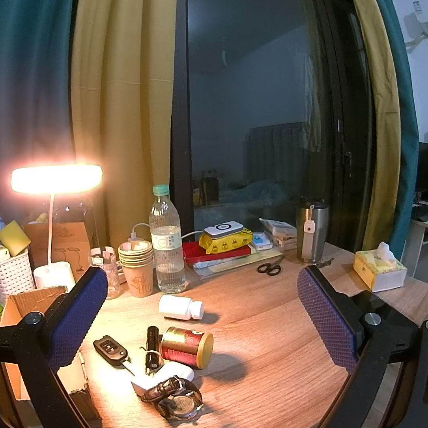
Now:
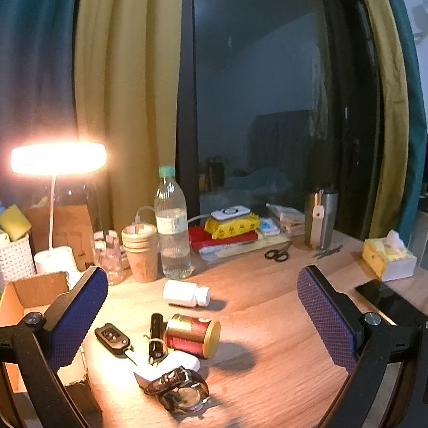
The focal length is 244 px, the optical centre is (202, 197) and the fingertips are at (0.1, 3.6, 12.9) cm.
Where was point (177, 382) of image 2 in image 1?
[172, 390]
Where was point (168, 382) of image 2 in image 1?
[163, 390]
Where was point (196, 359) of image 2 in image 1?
[190, 370]
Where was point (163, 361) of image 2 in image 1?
[159, 371]
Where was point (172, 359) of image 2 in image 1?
[167, 369]
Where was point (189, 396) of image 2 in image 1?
[184, 404]
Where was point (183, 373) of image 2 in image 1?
[177, 382]
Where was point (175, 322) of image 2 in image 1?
[170, 335]
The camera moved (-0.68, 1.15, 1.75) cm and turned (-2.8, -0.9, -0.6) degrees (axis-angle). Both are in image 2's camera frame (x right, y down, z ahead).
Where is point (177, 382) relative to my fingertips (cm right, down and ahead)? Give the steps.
In image 1: (172, 390)
Lens distortion: too large to triangulate
Estimated depth ≈ 18.6 cm
Right of the camera ≈ -2.4 cm
Down from the camera ≈ 18.1 cm
Offset = (right, down, depth) - fingertips = (-2.4, 18.1, 18.6) - (0.1, 3.6, 12.9) = (-2.5, 14.5, 5.7) cm
Between the fingers? no
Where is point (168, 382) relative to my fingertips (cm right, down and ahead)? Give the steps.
In image 1: (163, 390)
Lens distortion: too large to triangulate
Estimated depth ≈ 18.6 cm
Right of the camera ≈ -3.4 cm
Down from the camera ≈ 18.1 cm
Offset = (right, down, depth) - fingertips = (-3.4, 18.1, 18.6) - (0.1, 3.6, 12.9) = (-3.5, 14.5, 5.7) cm
Between the fingers? no
